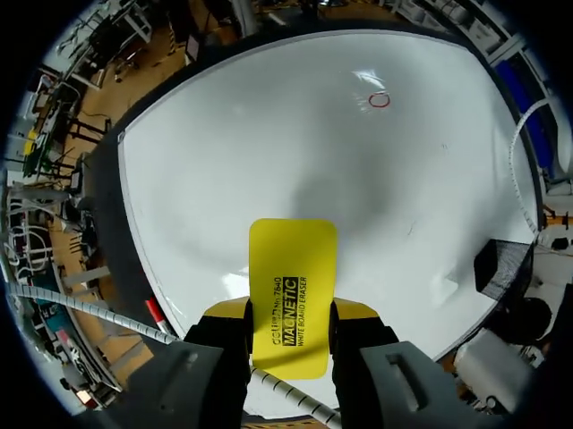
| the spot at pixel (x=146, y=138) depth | 20 centimetres |
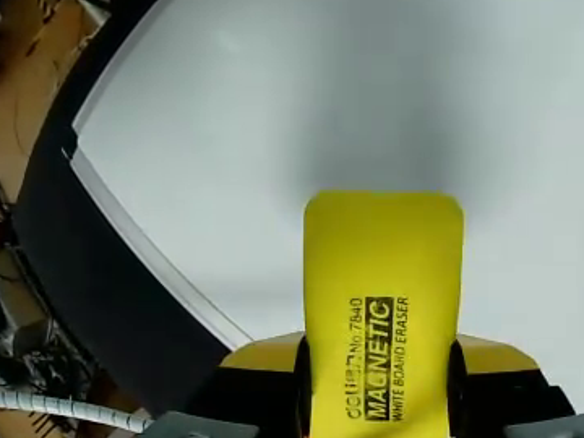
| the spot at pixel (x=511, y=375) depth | 7 centimetres |
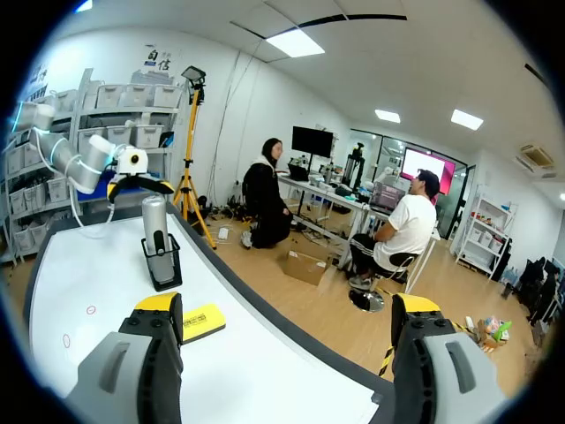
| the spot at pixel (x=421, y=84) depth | 178 centimetres |
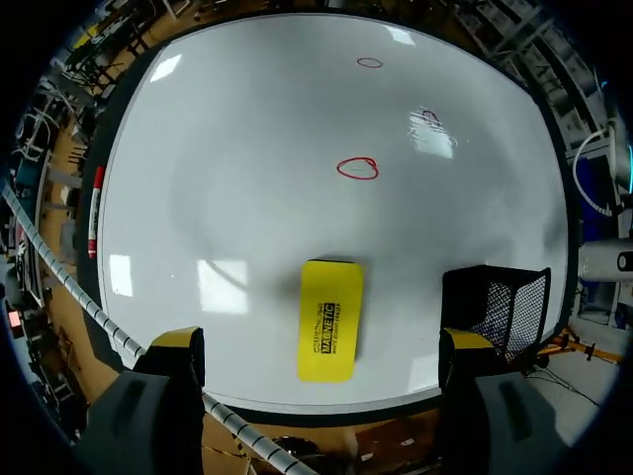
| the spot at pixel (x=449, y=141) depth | 19 centimetres |
